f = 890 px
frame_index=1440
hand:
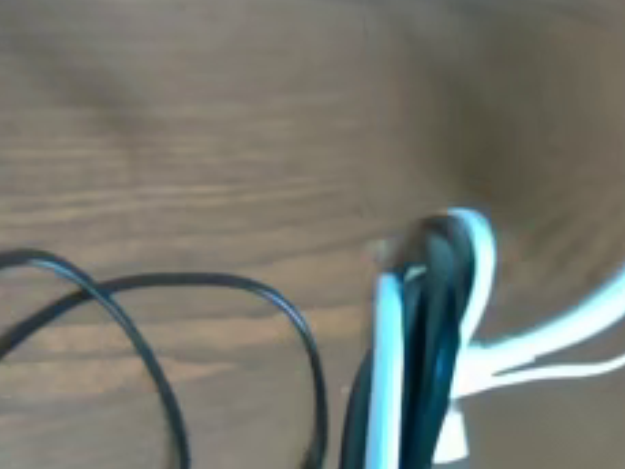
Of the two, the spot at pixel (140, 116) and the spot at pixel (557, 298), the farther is the spot at pixel (557, 298).
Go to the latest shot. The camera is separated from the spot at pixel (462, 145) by 54.9 centimetres.
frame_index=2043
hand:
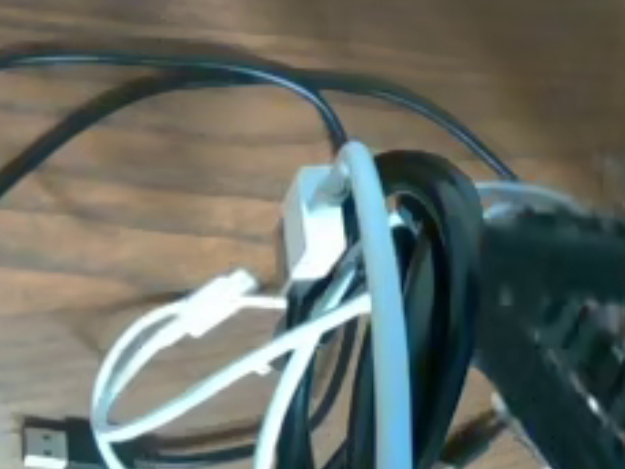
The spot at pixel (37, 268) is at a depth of 27.5 centimetres.
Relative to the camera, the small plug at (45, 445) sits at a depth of 27.3 centimetres.
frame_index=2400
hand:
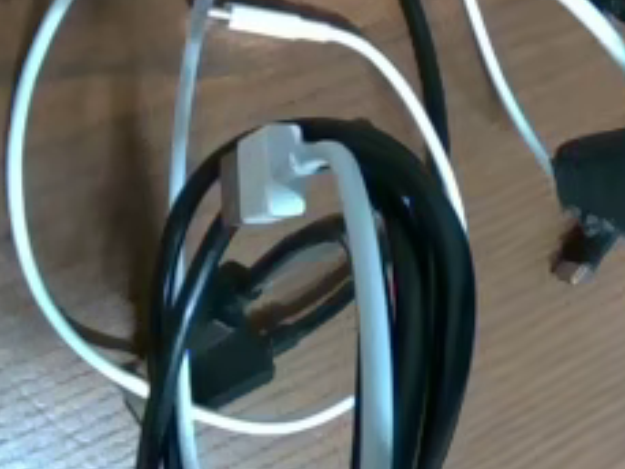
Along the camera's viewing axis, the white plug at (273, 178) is 12.9 centimetres out.
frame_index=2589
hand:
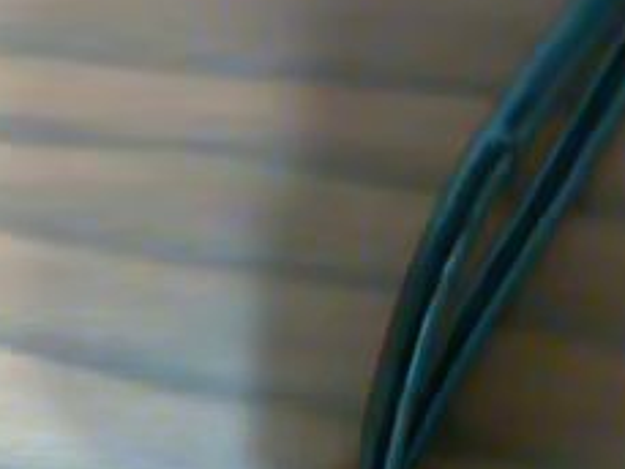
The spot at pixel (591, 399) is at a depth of 8.7 centimetres.
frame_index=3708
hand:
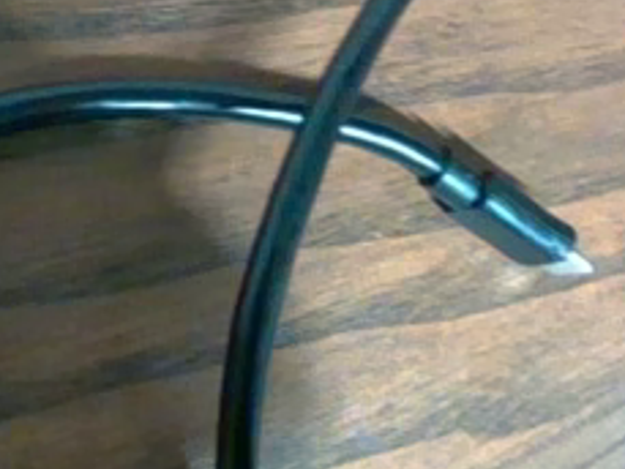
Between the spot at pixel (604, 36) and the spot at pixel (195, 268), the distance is 8.2 centimetres.
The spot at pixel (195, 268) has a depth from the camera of 11.0 centimetres.
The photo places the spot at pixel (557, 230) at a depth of 13.4 centimetres.
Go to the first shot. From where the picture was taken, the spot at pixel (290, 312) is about 44.3 centimetres away.
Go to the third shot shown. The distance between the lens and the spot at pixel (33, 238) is 19.6 centimetres.
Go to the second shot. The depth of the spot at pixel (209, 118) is 30.4 centimetres.
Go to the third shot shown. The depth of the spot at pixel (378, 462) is 9.5 centimetres.
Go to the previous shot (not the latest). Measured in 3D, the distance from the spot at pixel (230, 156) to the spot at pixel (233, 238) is 0.9 centimetres.
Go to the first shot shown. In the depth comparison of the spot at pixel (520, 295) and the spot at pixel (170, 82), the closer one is the spot at pixel (170, 82).
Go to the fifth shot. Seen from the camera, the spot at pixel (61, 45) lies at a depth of 10.2 centimetres.
